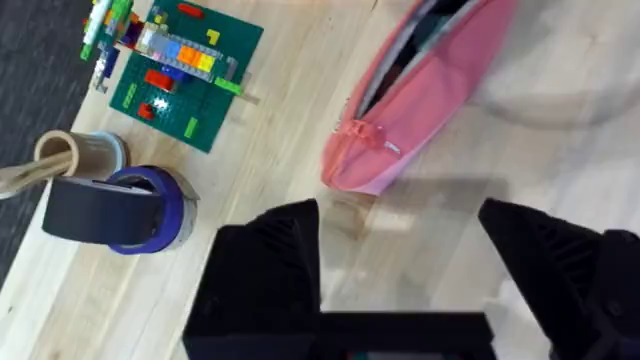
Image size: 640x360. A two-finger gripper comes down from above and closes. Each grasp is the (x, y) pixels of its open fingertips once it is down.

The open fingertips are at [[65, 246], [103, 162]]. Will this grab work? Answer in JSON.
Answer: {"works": true}

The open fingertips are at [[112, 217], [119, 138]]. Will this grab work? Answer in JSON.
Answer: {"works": false, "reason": "finger_hits_object"}

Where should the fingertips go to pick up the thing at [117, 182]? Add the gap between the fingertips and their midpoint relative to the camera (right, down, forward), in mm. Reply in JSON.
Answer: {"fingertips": [[94, 168], [105, 257]], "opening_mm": 85, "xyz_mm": [-205, 27, 343]}

